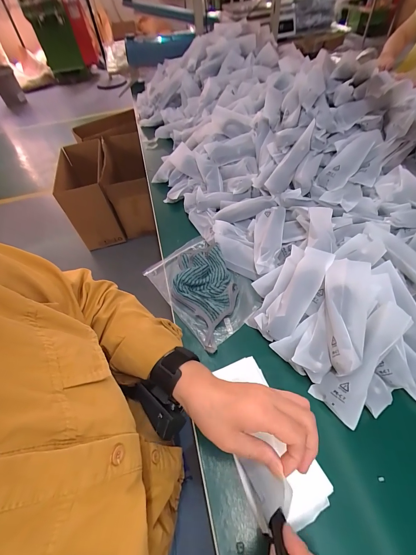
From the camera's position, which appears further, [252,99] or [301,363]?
[252,99]

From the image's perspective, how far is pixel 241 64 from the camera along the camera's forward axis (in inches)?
31.90

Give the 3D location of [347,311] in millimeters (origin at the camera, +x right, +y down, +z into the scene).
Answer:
(180, 43, 335)

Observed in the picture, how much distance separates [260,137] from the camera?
1.947 ft

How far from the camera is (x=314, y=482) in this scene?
0.29 m

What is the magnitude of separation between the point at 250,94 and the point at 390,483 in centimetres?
82.4

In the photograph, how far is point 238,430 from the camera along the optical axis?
9.64 inches

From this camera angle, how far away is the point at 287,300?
1.284ft

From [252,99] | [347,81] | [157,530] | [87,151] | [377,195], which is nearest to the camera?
[157,530]

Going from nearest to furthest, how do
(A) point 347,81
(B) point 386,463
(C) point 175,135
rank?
(B) point 386,463, (A) point 347,81, (C) point 175,135

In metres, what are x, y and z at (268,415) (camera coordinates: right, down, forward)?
(0.056, 0.128, 0.242)

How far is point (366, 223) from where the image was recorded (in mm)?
424

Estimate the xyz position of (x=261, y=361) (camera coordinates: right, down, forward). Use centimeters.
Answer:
(8.0, 12.7, 39.1)

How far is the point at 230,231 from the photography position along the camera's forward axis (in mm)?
515

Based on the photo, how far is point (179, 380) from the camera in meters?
0.28

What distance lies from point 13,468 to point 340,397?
33.1 cm

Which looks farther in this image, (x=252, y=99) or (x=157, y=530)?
(x=252, y=99)

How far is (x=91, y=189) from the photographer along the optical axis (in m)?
1.44

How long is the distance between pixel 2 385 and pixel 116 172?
5.930 ft

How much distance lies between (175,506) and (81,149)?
1.98 metres

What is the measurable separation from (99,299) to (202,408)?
0.607 feet

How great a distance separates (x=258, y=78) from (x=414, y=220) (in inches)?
24.92

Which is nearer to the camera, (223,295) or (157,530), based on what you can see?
(157,530)
